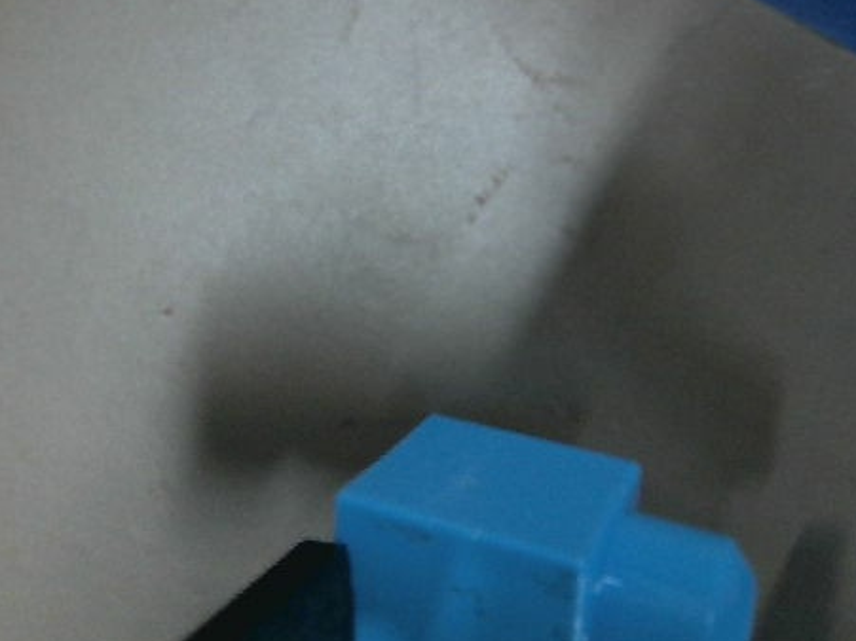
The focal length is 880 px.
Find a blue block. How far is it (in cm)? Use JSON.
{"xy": [496, 539], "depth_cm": 11.3}
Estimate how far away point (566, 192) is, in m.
0.146
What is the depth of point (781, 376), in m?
0.152
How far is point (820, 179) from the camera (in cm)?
14.5
